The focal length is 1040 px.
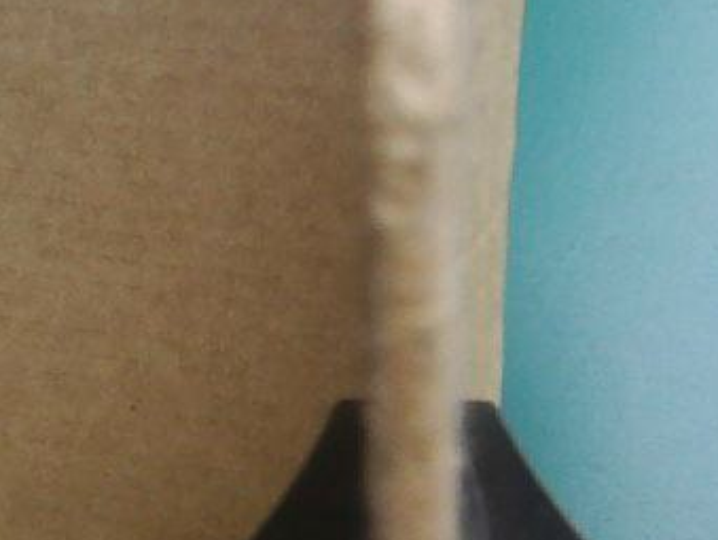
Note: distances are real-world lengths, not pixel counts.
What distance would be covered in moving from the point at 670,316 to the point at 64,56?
0.229 m

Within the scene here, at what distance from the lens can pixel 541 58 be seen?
36.6 centimetres

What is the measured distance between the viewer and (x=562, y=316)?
1.102 ft

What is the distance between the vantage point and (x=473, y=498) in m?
0.096

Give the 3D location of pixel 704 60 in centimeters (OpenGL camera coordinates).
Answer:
(11.9, 7.2, -35.3)

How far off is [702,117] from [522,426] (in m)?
0.121

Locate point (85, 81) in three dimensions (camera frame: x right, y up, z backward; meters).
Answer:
(-0.041, 0.028, -0.158)

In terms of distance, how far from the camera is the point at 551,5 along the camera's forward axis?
371 mm

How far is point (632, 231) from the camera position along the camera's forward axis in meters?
0.341

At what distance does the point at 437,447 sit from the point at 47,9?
0.091 metres

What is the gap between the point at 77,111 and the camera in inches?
6.29

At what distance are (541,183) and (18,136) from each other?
222mm

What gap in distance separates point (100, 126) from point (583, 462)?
0.209m

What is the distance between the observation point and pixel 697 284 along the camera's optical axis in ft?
1.087

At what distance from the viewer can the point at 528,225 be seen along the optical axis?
1.141 ft

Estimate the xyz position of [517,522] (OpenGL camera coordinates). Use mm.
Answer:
(14, -22, -92)

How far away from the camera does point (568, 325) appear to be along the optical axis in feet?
1.099

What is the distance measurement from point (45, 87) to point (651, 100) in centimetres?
24.5
